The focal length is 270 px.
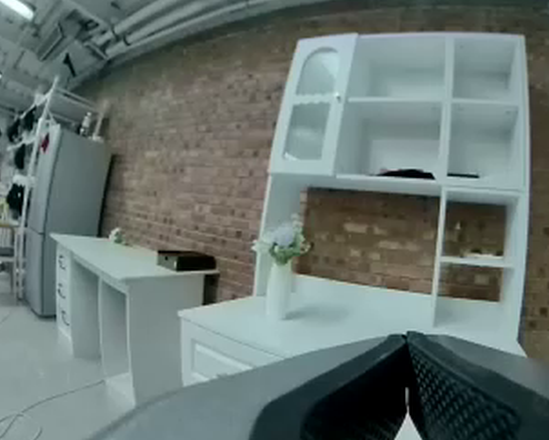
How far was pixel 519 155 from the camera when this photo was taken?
2.056ft

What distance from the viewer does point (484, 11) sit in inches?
35.93

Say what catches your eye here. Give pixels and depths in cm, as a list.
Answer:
- desk [260, 324]: 83.0 cm

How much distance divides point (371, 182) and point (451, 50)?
2.008 feet

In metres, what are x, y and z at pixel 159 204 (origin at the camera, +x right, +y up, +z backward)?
(-0.822, 0.100, -2.070)

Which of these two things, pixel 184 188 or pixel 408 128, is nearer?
pixel 408 128

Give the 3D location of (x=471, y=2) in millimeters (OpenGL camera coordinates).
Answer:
(943, 1211, -955)

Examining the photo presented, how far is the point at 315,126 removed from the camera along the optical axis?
1.04 metres

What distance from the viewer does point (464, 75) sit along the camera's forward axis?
3.017 feet

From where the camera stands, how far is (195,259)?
1.58 metres

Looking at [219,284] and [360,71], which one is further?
[219,284]

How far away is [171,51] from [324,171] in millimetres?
2176

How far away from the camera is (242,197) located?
1621 mm

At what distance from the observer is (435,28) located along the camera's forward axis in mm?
1065

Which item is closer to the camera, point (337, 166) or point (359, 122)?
point (337, 166)

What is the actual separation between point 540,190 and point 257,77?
1.71 meters

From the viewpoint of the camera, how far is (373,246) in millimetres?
1163

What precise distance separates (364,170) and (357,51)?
52.0cm
